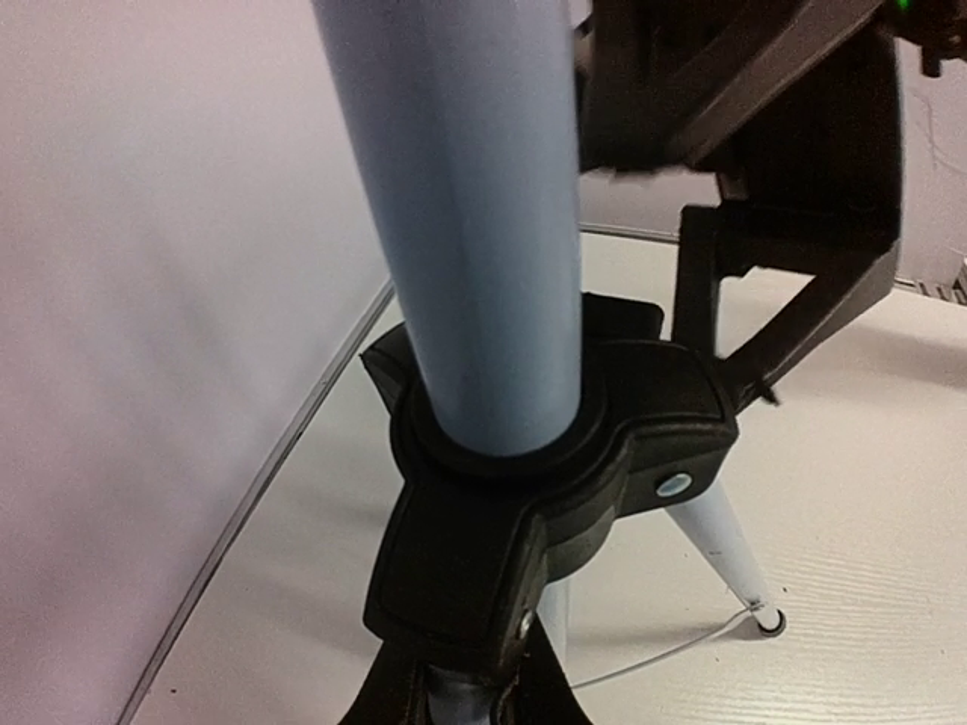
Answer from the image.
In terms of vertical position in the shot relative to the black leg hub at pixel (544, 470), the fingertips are further down.
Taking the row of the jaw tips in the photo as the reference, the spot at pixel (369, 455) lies above it.
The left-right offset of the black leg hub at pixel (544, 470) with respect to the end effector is 1.1 cm right.
